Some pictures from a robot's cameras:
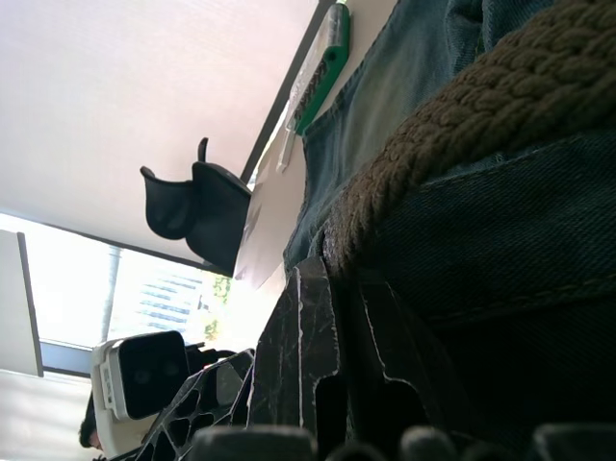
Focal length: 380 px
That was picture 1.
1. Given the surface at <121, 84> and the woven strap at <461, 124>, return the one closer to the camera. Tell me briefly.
The woven strap at <461, 124> is in front.
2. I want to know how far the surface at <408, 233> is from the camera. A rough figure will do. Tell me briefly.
Around 102 millimetres.
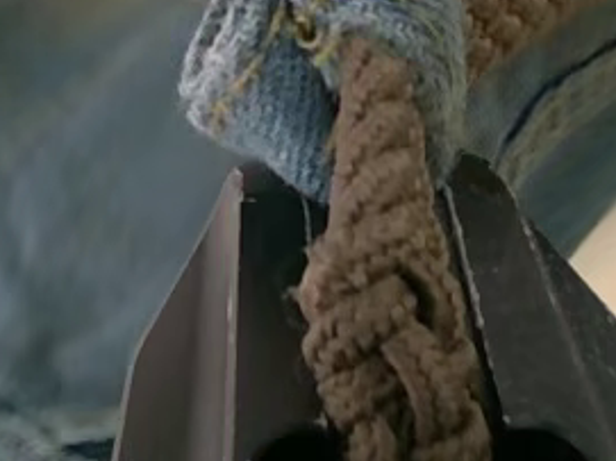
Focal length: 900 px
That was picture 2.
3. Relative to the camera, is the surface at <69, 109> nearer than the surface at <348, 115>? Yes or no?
no
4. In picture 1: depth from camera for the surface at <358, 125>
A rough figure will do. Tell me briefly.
Somewhere near 336 millimetres.
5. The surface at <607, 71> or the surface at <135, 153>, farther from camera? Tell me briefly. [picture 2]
It's the surface at <135, 153>.
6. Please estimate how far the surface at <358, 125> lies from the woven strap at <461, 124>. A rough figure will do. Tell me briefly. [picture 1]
About 278 millimetres apart.
